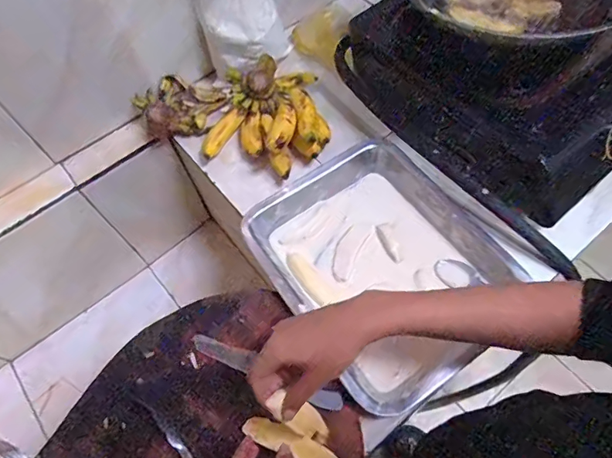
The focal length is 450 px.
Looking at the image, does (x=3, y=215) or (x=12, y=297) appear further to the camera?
(x=12, y=297)

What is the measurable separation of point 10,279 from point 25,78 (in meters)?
0.337

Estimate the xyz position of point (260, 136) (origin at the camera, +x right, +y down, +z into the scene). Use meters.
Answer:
(-0.064, -0.132, 0.640)

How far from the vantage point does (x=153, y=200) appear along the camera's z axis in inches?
33.01

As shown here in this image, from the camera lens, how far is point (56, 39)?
60.2 cm

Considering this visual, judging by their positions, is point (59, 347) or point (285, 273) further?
point (59, 347)

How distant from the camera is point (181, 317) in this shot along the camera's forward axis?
52.6cm

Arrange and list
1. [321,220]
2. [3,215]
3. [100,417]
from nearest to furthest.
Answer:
[100,417], [321,220], [3,215]

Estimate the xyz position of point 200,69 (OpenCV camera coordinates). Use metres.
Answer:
(-0.168, -0.254, 0.714)

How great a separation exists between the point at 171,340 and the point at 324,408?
0.192 metres

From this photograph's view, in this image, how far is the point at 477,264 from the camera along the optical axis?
542 mm

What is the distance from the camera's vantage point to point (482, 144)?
1.846 ft

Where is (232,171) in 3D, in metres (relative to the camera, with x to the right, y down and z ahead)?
(-0.108, -0.085, 0.664)

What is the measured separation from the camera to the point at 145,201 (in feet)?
2.728

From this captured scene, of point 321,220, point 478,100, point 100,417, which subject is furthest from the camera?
point 321,220

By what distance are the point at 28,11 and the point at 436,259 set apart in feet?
1.975

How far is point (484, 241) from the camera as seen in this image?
527mm

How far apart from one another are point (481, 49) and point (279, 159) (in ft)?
0.931

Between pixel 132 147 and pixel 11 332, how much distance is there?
0.401 meters

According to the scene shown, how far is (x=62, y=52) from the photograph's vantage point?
0.613 m

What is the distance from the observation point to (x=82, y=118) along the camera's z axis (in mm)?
666

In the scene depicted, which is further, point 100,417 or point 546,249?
point 546,249

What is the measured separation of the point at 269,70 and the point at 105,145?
28.2 cm
